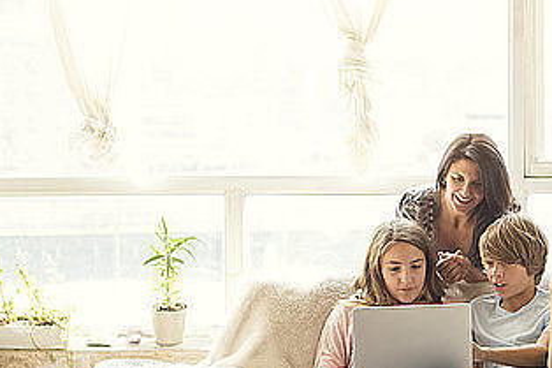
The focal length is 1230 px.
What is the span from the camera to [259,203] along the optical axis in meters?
4.94

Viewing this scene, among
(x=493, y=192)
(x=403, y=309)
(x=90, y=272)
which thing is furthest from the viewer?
(x=90, y=272)

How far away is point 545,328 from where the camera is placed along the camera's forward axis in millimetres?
3895

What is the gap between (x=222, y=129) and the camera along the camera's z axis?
4904 mm

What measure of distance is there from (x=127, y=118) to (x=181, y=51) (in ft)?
1.12

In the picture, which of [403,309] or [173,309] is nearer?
[403,309]

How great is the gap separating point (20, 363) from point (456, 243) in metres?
1.75

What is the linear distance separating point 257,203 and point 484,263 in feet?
4.06

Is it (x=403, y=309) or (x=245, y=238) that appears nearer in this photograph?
(x=403, y=309)

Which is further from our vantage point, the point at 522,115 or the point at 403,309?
the point at 522,115

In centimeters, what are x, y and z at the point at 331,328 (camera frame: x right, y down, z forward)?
(18, 47, 402)

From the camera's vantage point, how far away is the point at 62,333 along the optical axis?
15.5 ft

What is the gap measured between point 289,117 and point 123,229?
797 millimetres

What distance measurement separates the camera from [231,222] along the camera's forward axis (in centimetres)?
492

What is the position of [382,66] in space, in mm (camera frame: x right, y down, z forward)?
(422, -468, 4881)

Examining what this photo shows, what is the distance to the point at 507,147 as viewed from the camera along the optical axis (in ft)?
16.1

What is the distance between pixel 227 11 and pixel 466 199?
1311mm

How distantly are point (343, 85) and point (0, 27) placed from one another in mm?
1384

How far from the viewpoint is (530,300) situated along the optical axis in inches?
157

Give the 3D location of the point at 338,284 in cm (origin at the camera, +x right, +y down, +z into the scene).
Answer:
(22, 35, 428)

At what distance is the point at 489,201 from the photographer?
13.7 ft

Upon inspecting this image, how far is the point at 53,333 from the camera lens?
473 centimetres

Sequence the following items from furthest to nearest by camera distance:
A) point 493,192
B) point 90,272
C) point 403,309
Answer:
point 90,272
point 493,192
point 403,309
